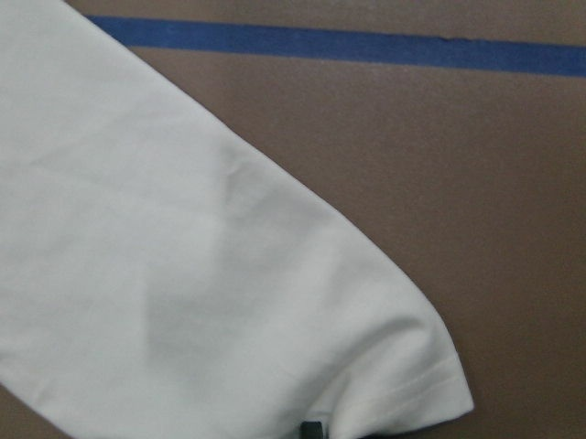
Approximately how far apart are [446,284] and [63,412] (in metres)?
0.147

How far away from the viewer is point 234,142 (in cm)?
15.0

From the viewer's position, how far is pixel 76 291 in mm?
155

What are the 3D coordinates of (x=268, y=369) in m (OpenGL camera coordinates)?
(-0.009, -0.053, -0.148)

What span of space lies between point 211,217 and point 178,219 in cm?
1.2

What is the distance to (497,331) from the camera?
146mm

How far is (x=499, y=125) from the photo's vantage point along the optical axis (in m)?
0.144

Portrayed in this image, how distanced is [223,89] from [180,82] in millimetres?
16

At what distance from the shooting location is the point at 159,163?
6.00 inches

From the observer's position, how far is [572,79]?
14.2 centimetres

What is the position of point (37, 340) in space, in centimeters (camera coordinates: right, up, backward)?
(-9.6, -4.6, -15.7)

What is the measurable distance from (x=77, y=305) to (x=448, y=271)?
13.4 cm

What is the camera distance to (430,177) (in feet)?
0.480

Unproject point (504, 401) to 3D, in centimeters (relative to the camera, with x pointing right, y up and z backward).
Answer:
(7.3, -6.4, -14.7)

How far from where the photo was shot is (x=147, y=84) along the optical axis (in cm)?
15.2

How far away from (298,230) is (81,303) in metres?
0.084

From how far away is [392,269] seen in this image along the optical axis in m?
0.146

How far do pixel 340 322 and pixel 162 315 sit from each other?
6.3cm
